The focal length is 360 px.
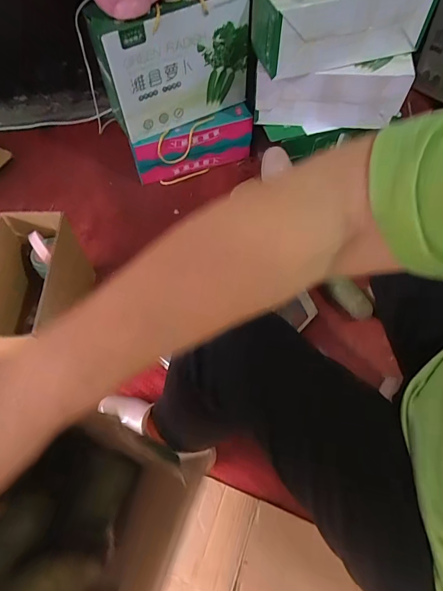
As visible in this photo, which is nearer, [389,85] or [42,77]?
[389,85]

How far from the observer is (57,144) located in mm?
1070

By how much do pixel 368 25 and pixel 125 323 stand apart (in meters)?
0.897

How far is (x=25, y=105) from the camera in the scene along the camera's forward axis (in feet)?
3.765

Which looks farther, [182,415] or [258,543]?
[258,543]

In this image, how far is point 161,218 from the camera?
39.80 inches

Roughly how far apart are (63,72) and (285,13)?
715mm

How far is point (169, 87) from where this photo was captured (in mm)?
849

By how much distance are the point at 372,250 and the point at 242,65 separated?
0.899m

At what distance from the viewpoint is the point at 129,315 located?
0.188 m

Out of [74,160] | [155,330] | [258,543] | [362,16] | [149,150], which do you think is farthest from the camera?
[74,160]

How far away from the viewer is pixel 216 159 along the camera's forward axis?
1.026 m

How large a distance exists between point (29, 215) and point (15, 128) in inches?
25.06

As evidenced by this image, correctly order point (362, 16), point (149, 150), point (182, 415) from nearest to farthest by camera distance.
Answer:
1. point (182, 415)
2. point (362, 16)
3. point (149, 150)

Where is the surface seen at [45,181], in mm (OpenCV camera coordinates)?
(-518, -336, 1007)

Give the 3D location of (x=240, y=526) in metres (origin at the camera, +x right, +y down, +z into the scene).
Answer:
(0.031, 0.403, 0.648)

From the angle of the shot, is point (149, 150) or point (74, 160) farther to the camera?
point (74, 160)

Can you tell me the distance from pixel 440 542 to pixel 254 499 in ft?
1.337

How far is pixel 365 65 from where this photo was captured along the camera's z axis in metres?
0.818

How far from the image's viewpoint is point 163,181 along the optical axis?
1.038 metres

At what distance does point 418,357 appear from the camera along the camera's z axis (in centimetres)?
53.7

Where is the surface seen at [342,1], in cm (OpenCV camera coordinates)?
(23.4, -57.2, 68.3)

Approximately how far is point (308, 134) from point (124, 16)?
0.517m
